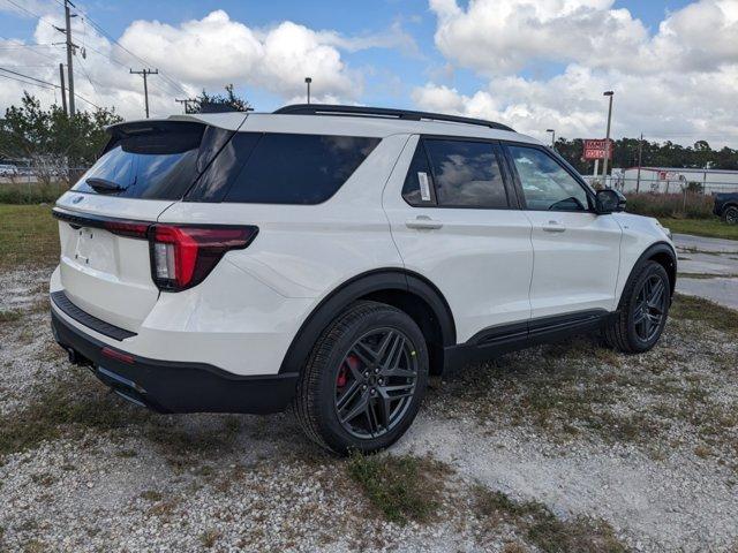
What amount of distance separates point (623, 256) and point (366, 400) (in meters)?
2.69

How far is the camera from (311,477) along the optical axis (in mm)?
2914

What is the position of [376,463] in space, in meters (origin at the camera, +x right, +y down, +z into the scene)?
(0.04, 0.96, 2.99)

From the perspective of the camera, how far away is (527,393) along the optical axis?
4082mm

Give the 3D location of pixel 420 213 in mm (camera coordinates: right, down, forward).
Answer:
(279, -341, 3188)

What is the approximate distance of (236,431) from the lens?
340cm

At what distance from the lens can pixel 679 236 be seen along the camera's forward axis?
17.1m

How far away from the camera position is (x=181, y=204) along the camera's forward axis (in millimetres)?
2561

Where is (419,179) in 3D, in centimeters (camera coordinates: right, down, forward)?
(28, -54, 327)

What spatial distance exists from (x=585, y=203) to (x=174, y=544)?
3492 mm

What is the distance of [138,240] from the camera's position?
259 cm

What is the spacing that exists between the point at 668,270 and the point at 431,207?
3.16 m

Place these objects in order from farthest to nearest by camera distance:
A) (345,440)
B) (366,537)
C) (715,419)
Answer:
1. (715,419)
2. (345,440)
3. (366,537)

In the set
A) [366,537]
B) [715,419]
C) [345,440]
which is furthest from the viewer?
[715,419]

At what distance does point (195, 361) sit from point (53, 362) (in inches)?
98.0

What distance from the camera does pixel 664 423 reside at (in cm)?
366

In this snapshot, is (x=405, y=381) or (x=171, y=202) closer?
(x=171, y=202)

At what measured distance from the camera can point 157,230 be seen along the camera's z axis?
2.51 metres

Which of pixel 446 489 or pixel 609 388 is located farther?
pixel 609 388

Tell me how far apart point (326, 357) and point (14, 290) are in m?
5.60

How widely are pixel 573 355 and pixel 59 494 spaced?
3.88m

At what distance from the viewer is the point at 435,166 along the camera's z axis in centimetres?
337

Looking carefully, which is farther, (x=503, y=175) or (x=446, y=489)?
(x=503, y=175)
